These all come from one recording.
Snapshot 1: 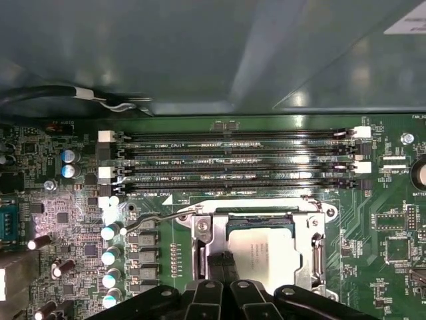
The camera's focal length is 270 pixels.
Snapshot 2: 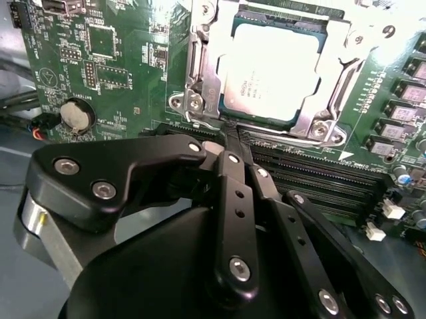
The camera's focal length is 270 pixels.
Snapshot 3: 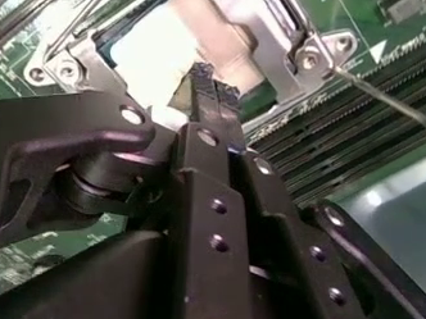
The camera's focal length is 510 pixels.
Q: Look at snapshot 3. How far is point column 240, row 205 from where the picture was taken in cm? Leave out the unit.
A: 9.7
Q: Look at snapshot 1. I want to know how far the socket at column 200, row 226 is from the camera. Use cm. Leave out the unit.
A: 16.2
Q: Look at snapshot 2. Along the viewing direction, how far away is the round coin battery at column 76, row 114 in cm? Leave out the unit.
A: 16.8
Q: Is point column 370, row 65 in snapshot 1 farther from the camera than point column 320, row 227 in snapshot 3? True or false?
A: False.
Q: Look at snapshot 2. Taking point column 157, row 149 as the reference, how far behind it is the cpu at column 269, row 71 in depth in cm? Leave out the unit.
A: 3.1
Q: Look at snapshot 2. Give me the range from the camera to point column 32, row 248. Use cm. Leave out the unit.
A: 7.8
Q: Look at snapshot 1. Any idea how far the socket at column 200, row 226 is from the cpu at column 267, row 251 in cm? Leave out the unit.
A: 4.3
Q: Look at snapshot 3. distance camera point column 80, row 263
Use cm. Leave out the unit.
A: 7.5
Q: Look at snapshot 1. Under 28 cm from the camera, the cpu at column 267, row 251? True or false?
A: True.
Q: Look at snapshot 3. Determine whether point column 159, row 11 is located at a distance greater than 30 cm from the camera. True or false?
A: False.
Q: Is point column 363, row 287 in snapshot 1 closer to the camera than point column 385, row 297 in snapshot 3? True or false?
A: False.
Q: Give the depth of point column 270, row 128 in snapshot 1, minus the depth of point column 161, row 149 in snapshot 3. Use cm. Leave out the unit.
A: 5.0
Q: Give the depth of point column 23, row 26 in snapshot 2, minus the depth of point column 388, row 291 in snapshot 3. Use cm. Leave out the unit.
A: 4.2
